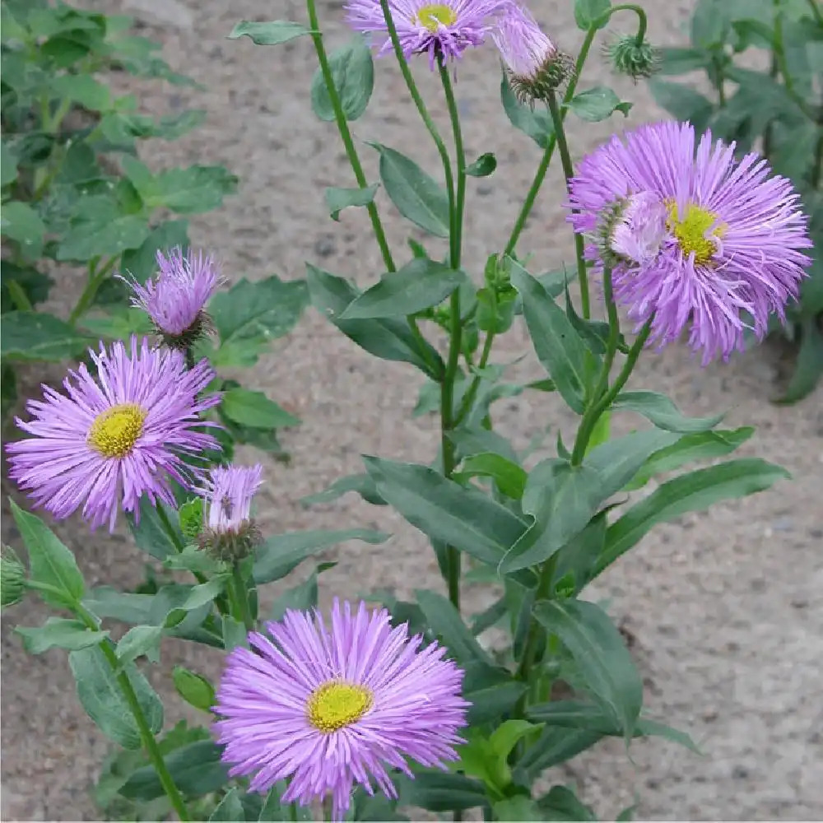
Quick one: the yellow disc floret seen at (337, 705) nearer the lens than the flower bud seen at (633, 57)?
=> yes
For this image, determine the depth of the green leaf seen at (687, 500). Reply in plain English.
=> Seen from the camera, the green leaf seen at (687, 500) lies at a depth of 411 millimetres.
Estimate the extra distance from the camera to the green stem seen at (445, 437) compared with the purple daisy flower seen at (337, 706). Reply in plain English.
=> With the purple daisy flower seen at (337, 706) set to zero depth, the green stem seen at (445, 437) sits at 109 millimetres.
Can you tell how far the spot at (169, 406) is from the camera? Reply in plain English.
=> In this image, the depth of the spot at (169, 406) is roughly 347 millimetres.
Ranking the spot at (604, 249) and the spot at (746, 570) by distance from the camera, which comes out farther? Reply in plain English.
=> Between the spot at (604, 249) and the spot at (746, 570), the object deeper in the scene is the spot at (746, 570).
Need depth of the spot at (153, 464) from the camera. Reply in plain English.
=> By my estimate, the spot at (153, 464) is 343 millimetres from the camera.
